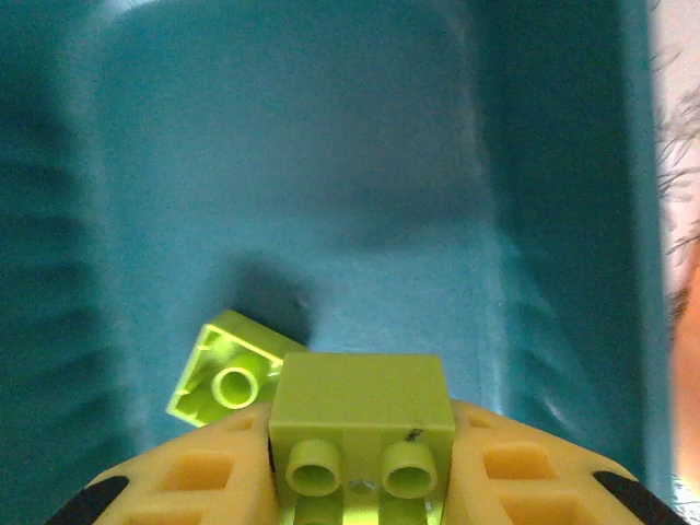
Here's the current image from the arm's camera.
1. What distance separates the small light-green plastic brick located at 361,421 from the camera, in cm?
6.9 centimeters
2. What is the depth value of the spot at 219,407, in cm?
13.5 centimeters
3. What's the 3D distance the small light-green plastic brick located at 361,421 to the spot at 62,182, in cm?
12.8 centimeters
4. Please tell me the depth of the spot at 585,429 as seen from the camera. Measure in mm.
109 millimeters
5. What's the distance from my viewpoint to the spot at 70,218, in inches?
5.5 inches
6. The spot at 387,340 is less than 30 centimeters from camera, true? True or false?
true
